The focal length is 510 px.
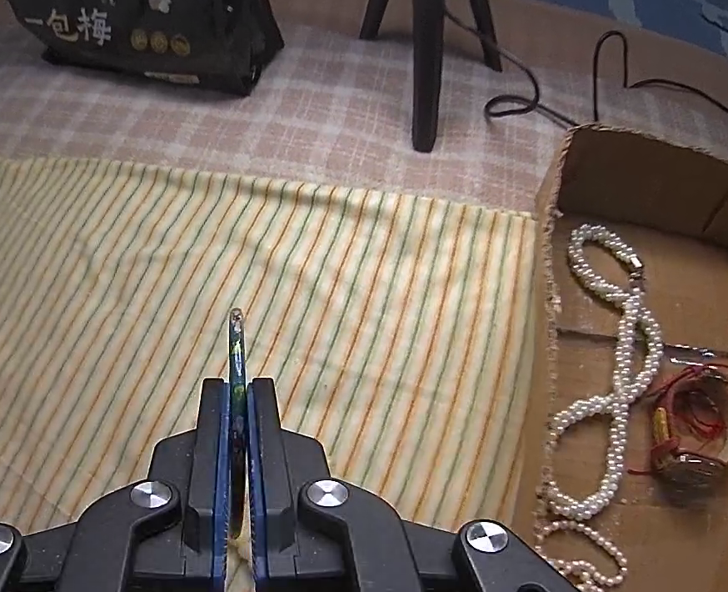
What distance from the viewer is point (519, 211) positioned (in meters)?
0.293

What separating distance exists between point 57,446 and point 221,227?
0.496 ft

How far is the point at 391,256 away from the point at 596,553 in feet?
0.604

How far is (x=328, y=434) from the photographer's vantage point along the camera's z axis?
0.230 m

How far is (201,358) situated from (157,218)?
0.312ft

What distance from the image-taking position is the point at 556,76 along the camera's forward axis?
0.355m

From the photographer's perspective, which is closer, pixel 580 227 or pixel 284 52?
pixel 580 227

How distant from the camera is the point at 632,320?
236mm

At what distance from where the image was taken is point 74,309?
25.5 centimetres

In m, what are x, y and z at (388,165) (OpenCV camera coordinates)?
(0.017, -0.079, 0.307)

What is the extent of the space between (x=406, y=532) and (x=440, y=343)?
0.586ft

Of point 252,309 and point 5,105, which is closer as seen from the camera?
point 252,309

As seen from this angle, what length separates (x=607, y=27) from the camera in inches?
15.53

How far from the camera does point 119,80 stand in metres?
0.347

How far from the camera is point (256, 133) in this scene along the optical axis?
31.7 centimetres

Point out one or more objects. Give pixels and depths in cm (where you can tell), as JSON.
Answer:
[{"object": "striped yellow cloth", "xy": [81, 290], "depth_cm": 26.0}, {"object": "pearl necklace", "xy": [622, 365]}, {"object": "thin blue bangle", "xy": [236, 353]}]

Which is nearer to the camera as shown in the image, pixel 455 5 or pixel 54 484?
pixel 54 484

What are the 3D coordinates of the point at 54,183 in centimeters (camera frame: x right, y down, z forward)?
(-20.8, -7.7, 29.6)
